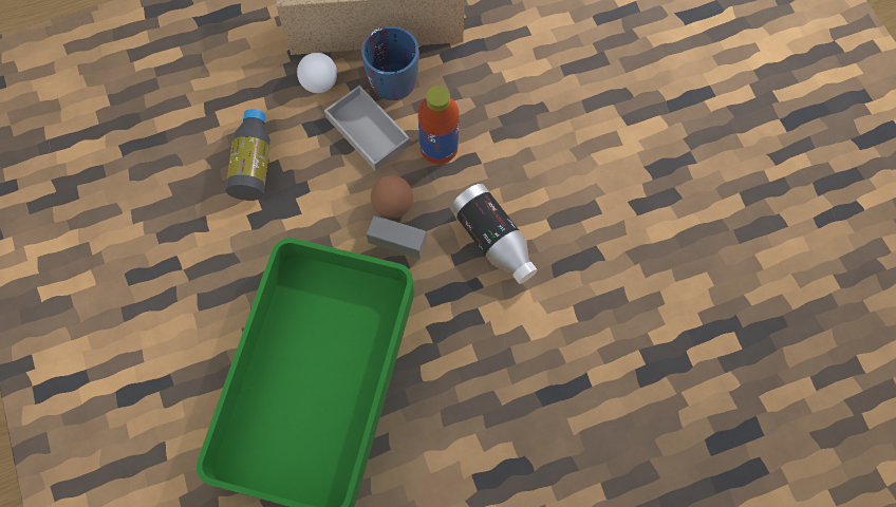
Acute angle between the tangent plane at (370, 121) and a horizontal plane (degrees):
0°
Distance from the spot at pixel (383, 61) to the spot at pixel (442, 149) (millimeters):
187 mm
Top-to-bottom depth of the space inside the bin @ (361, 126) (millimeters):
17 mm
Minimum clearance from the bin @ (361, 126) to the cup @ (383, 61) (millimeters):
12 mm
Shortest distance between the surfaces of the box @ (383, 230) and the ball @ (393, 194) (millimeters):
4 mm
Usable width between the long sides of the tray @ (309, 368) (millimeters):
172 mm
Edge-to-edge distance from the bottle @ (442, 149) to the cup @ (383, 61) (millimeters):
61 mm
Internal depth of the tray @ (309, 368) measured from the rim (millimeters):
48 mm
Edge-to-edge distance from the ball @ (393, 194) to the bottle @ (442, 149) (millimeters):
55 mm
